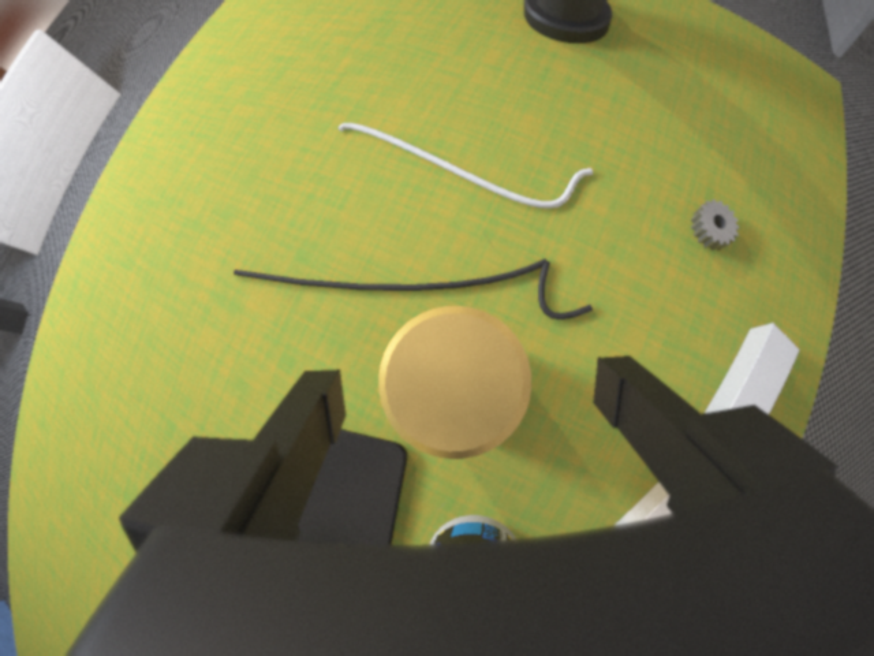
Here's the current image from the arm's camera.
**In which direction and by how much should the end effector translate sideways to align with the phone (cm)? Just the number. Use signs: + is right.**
-7

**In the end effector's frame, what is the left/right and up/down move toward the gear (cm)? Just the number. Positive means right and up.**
[+20, +5]

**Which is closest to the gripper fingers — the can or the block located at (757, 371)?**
can

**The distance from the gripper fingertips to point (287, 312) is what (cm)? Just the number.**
23

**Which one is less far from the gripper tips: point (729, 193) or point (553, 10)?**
point (729, 193)

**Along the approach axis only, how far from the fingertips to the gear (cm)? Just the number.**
15

